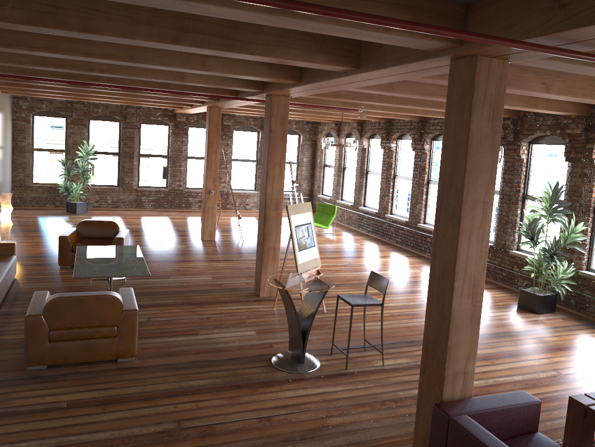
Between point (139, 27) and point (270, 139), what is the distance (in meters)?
3.72

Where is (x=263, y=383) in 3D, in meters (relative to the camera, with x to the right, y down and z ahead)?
(-0.34, 1.83, 5.13)

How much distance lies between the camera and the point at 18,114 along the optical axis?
14.5 metres

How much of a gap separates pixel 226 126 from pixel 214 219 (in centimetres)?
548

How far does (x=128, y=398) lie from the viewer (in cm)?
466

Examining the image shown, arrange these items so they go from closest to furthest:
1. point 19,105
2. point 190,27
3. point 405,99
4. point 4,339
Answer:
1. point 190,27
2. point 4,339
3. point 405,99
4. point 19,105

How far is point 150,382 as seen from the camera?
5002mm

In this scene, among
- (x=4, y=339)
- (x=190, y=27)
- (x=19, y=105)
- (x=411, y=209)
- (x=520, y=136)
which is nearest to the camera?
(x=190, y=27)

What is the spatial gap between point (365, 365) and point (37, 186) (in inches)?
496

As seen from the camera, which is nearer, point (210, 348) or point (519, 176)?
point (210, 348)

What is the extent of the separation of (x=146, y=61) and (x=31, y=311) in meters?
2.80

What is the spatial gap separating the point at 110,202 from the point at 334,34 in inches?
542

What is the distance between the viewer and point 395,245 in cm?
1306

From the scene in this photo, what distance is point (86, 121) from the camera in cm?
1517

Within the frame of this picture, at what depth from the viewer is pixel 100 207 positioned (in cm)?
1565

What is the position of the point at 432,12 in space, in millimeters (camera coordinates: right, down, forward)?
(885, -1224, 3372)

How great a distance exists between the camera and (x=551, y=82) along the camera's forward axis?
5.72 metres

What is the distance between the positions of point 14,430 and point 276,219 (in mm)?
4531

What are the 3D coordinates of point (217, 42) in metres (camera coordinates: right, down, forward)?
(-0.68, -1.32, 4.33)

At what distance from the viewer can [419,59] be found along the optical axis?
13.0ft

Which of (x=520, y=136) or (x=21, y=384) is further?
(x=520, y=136)

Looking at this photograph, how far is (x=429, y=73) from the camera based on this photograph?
4509 mm
